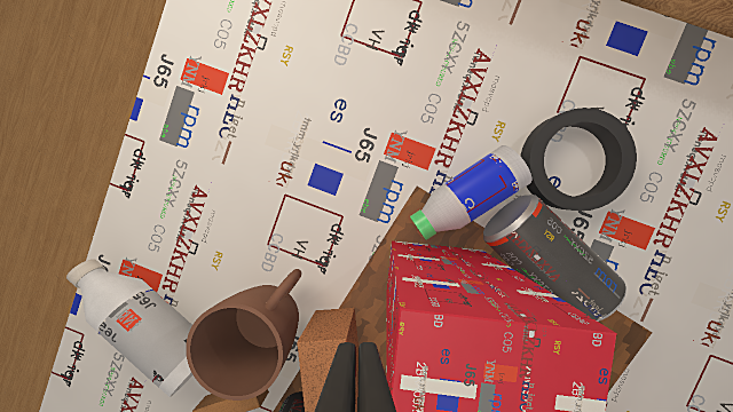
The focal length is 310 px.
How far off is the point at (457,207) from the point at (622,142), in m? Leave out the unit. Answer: 0.181
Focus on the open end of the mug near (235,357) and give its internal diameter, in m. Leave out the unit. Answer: 0.083
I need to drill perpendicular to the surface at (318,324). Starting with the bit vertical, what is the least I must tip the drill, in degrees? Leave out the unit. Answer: 90
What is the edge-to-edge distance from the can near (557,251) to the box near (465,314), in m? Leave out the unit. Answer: 0.005
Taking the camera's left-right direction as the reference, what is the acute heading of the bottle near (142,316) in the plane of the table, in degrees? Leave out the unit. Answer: 41
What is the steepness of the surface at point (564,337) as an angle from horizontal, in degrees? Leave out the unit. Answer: 0
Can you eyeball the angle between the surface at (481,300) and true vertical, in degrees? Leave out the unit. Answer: 0
